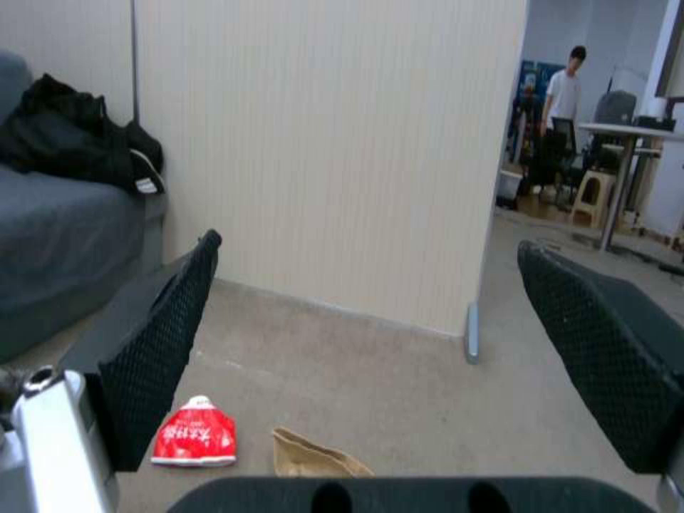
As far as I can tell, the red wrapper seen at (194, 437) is 26.9 inches from the camera.
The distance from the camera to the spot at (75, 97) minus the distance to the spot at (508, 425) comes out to 10.2 inches.
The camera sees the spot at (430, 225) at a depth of 47.4 inches.
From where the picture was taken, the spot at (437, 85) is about 43.8 inches away.
